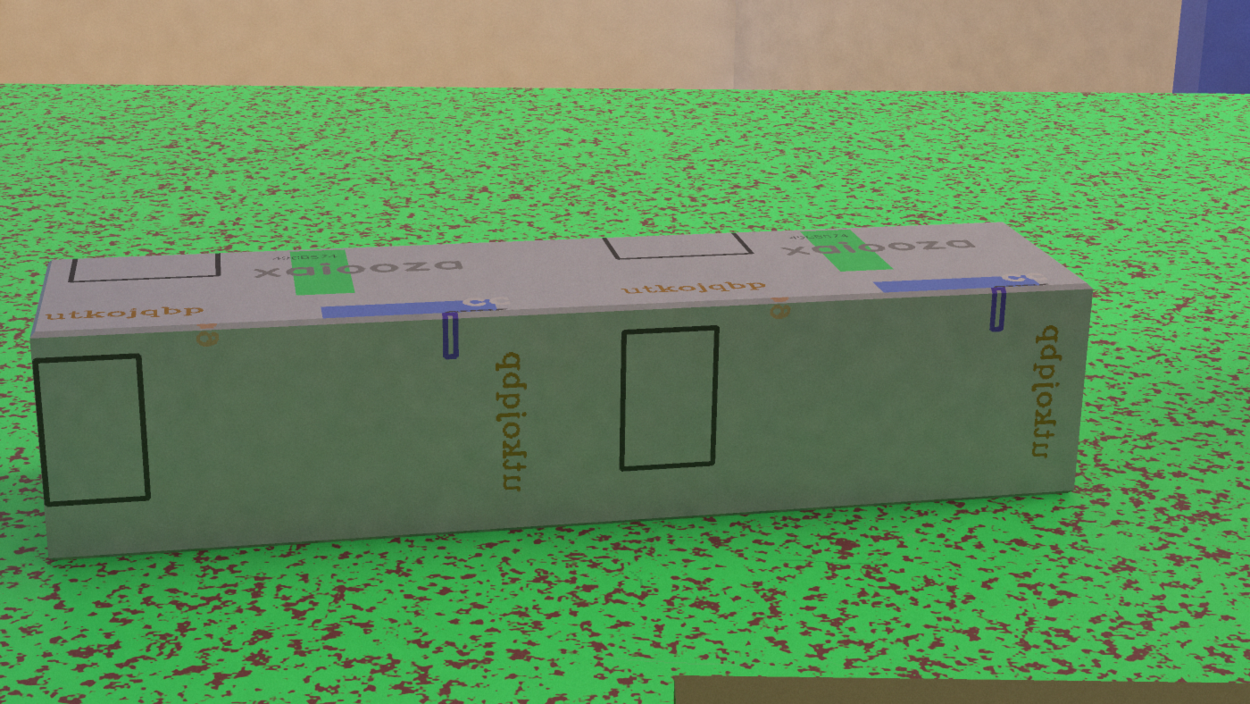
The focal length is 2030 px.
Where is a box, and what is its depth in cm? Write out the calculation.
Position in the image: (548, 384)
Opposite edges: (36, 411), (1087, 341)
Apparent size = sqrt((1087 - 36)^2 + (411 - 341)^2) = 1053 px
True size: about 17.7 cm
Depth = focal length * true size / apparent size = 2030 * 17.7 / 1053 = 34.1 cm
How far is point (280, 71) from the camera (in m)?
3.95
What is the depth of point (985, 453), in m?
0.36
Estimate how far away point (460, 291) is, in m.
0.34
